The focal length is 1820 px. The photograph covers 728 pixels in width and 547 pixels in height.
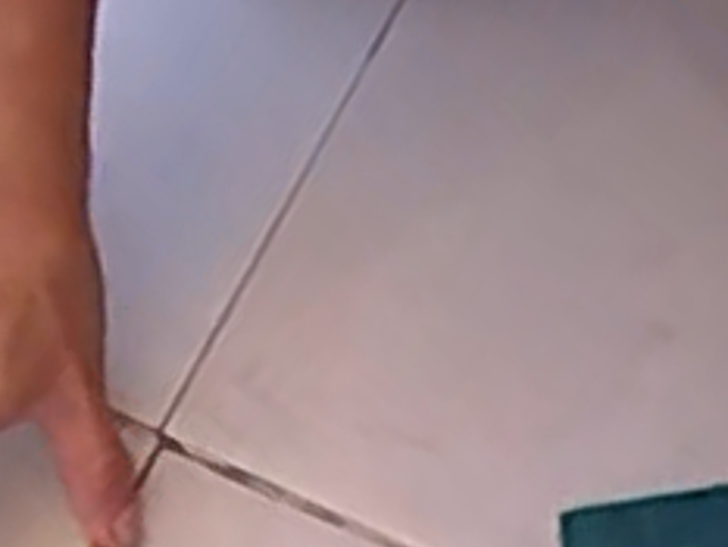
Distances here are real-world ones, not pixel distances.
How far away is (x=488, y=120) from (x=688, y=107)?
0.219 ft

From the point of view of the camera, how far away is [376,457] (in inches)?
22.11

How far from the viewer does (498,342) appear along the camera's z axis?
1.891 ft

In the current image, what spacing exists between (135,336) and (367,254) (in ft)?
0.26

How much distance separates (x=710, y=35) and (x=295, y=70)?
141mm

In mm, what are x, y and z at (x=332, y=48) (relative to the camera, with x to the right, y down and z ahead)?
(-10, -76, 621)

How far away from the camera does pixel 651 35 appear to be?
61.7 centimetres

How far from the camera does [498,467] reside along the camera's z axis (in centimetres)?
55.7

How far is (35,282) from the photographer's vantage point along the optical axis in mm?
512

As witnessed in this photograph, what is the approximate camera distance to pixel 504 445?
0.56 metres

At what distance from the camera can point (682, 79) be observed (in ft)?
2.00

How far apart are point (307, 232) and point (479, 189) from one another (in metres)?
0.06

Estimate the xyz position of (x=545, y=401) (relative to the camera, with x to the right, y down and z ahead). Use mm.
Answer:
(57, 40, 566)

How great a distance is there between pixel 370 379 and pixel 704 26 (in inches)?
6.64

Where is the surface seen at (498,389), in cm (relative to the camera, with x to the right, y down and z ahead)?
(4.2, 3.6, 57.0)

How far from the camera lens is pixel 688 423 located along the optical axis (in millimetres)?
558

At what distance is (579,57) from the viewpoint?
616 millimetres
